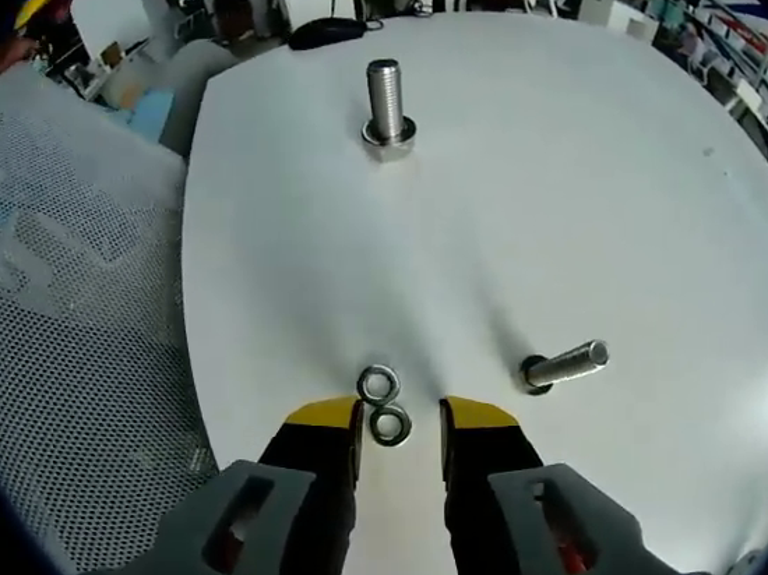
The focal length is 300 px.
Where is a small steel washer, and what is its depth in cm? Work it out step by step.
Pixel: (376, 370)
Endpoints: (363, 370), (393, 400)
Apparent size = √((393 − 363)² + (400 − 370)²) = 42 px
Actual size ≈ 1.9 cm
Depth = focal length × actual size ÷ apparent size = 300 × 1.9 ÷ 42 = 13.6 cm
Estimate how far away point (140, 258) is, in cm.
17.1
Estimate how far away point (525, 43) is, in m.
0.29
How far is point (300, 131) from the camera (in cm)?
21.6
